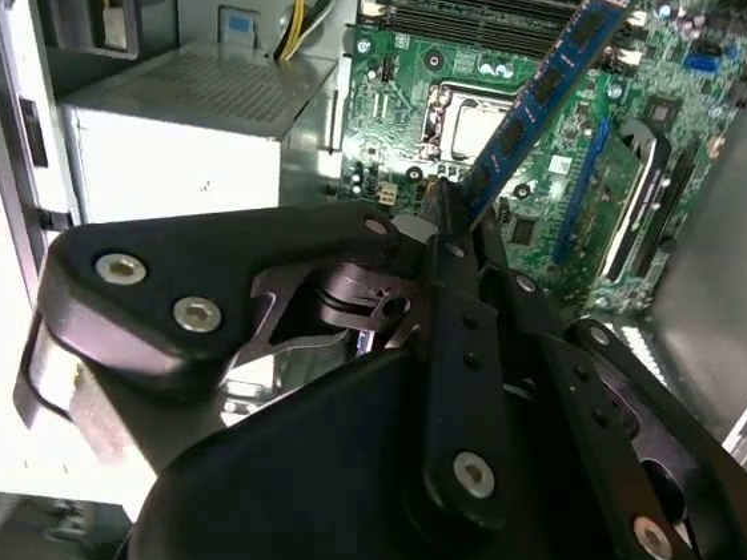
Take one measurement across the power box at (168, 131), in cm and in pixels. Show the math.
Real size ≈ 8.3 cm
Opposite edges: (73, 140), (293, 120)
Apparent size = √((293 − 73)² + (140 − 120)²) = 221 px
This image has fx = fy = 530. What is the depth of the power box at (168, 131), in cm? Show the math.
Distance = focal length × real size / apparent size = 530 × 8.3 / 221 = 19.9 cm
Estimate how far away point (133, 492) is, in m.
0.066
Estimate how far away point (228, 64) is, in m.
0.283
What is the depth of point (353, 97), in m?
0.332
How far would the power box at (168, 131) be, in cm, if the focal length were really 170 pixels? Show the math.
Distance = focal length × real size / apparent size = 170 × 8.3 / 221 = 6.4 cm
